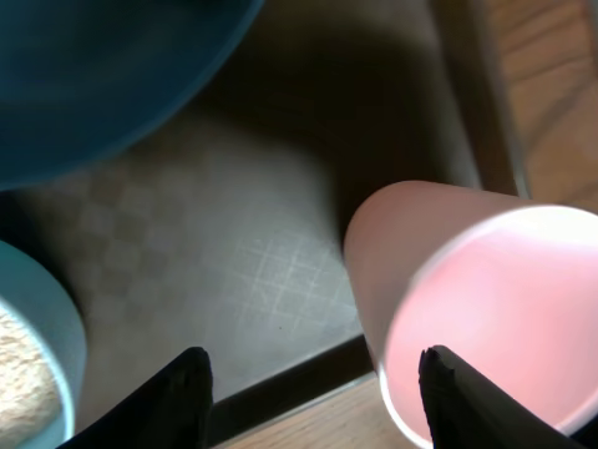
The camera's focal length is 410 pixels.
From the camera's point of view, is the spot at pixel (380, 291) or the spot at pixel (525, 114) farther away?
spot at pixel (525, 114)
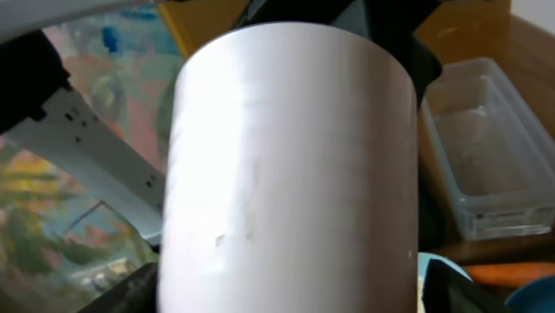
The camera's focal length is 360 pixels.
From the camera's point of view, is the spot at pixel (343, 241) or the spot at pixel (21, 138) farther away?
spot at pixel (21, 138)
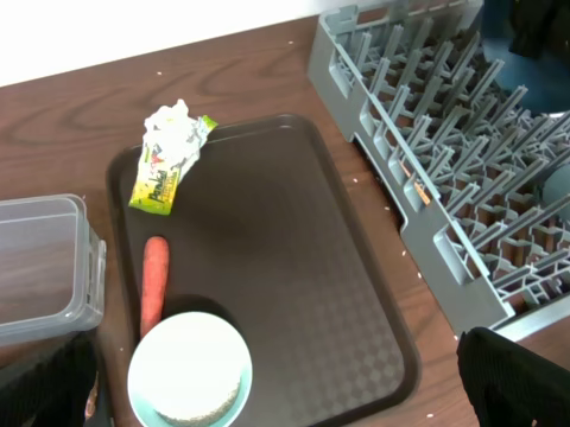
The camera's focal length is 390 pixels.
From the camera's point of view, is the spot at pixel (230, 355) or the spot at pixel (201, 107) farther away?
spot at pixel (201, 107)
